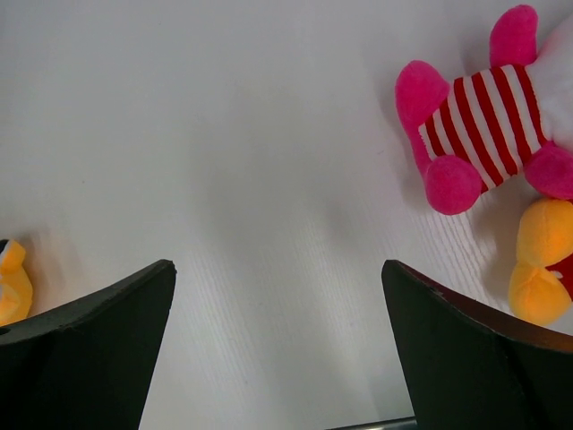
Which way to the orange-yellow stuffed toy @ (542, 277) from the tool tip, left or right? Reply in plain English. right
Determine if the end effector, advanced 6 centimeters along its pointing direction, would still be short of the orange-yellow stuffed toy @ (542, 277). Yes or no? No.
